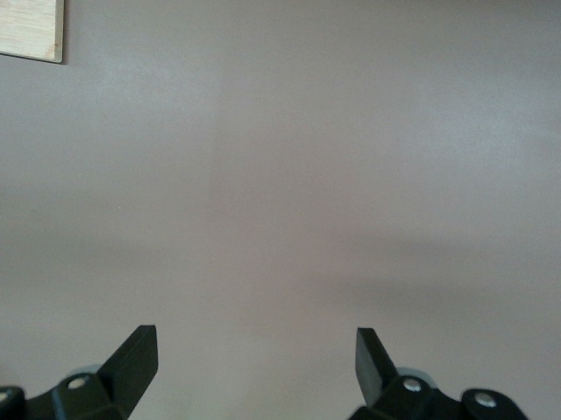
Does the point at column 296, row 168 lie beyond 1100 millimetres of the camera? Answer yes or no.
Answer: no
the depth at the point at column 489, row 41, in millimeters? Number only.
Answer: 482
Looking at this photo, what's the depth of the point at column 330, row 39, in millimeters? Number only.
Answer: 484
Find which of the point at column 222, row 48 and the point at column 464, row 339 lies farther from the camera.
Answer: point at column 464, row 339
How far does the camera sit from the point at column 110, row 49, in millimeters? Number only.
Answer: 490
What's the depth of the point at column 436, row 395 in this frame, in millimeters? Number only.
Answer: 101
